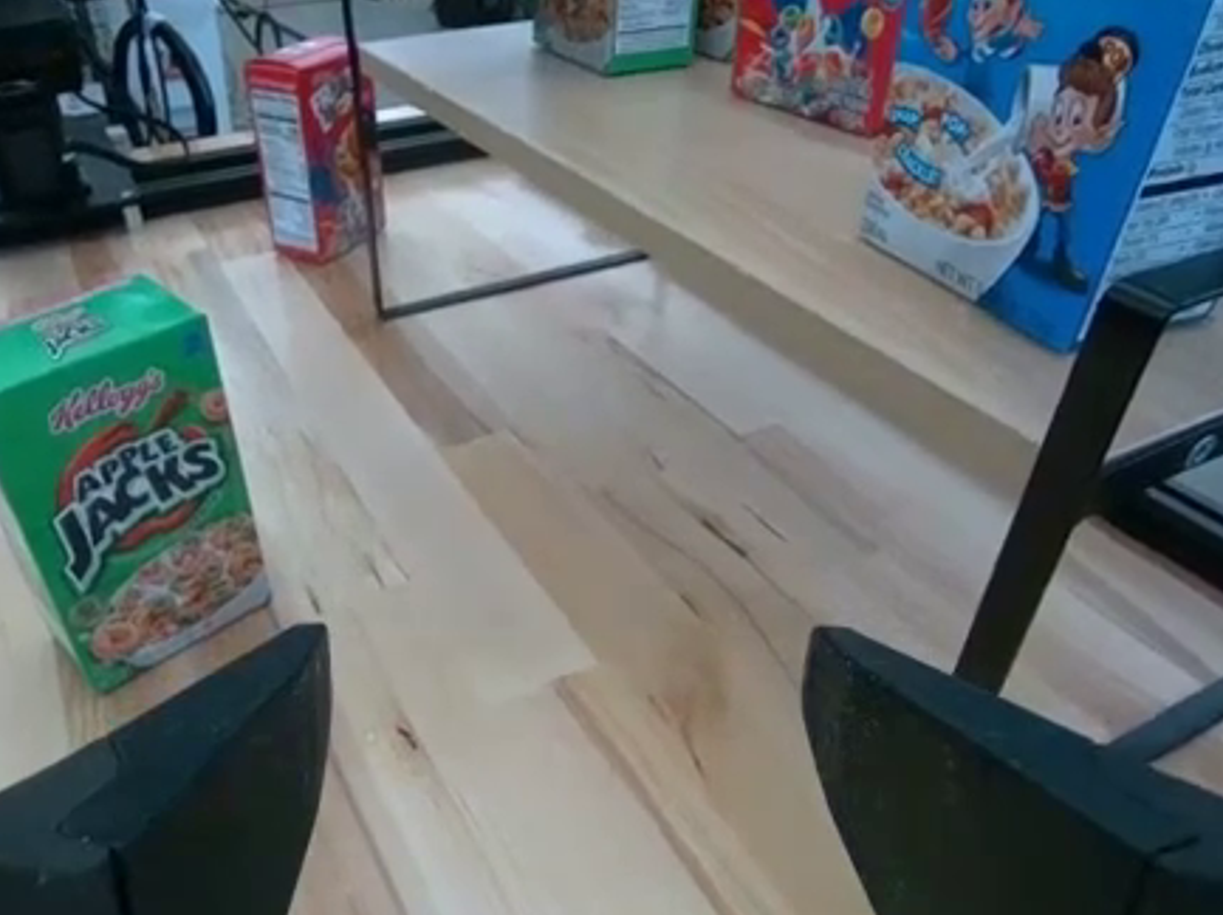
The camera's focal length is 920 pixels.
**If this photo were mirrored left to right, would the green cereal box at (86,382) end up on the left half?**
no

**If you kept only the pixel columns with index above width / 2, would the blue box at (1094,120) still be visible?**
yes

